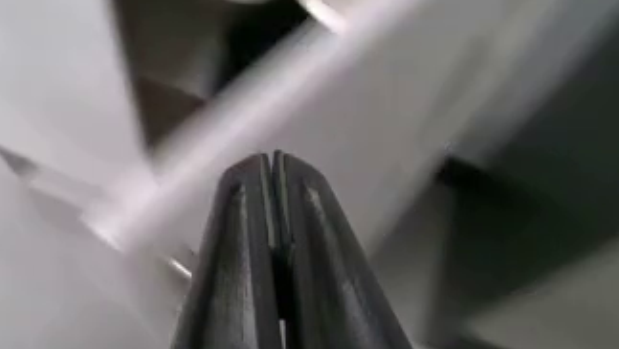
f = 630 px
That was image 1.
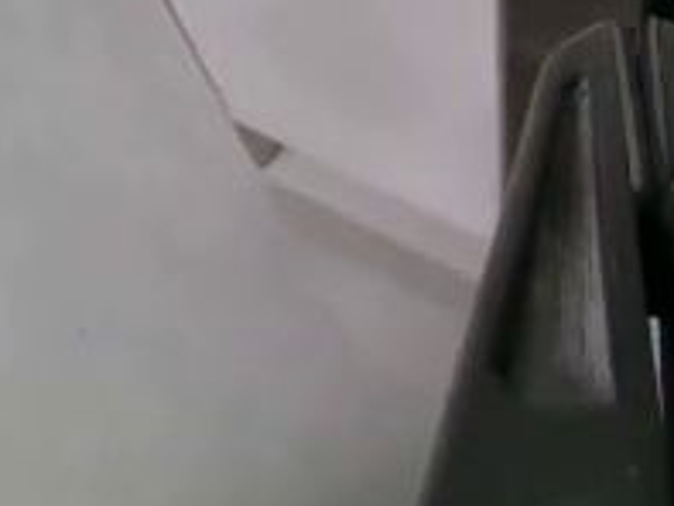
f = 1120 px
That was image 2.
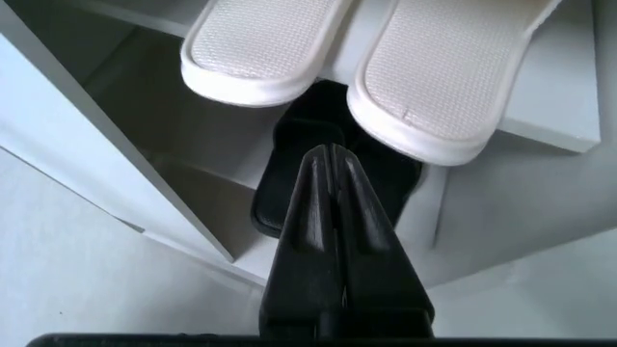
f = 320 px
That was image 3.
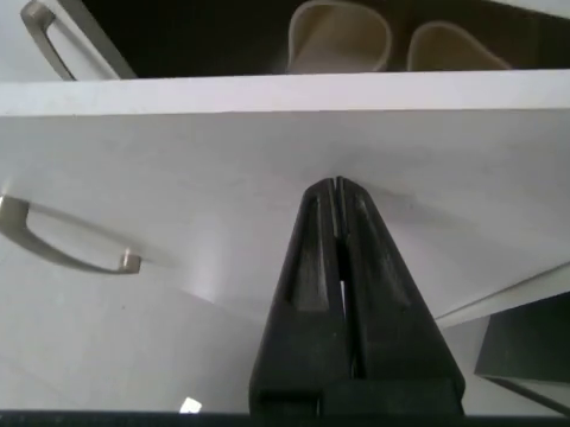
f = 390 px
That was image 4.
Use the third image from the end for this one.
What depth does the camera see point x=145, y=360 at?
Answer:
Close to 118 cm.
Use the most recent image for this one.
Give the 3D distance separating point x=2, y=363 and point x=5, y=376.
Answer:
About 3 cm apart.
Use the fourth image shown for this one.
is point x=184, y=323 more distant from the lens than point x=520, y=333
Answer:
yes
